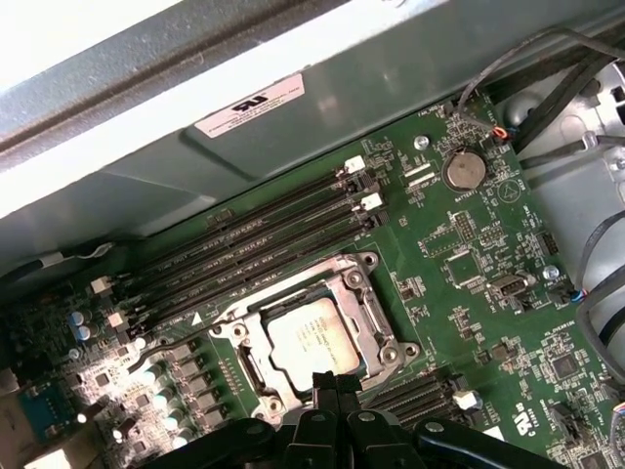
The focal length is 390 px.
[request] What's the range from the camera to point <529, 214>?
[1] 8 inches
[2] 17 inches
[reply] [1] 8 inches
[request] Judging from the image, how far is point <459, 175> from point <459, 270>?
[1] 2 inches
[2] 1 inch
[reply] [1] 2 inches
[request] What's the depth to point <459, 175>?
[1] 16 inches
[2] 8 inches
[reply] [2] 8 inches
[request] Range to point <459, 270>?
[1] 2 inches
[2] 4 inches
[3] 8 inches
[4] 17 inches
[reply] [3] 8 inches
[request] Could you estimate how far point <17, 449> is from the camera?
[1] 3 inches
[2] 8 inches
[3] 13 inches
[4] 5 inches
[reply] [2] 8 inches
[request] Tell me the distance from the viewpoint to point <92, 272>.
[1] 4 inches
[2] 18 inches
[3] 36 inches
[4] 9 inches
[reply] [4] 9 inches
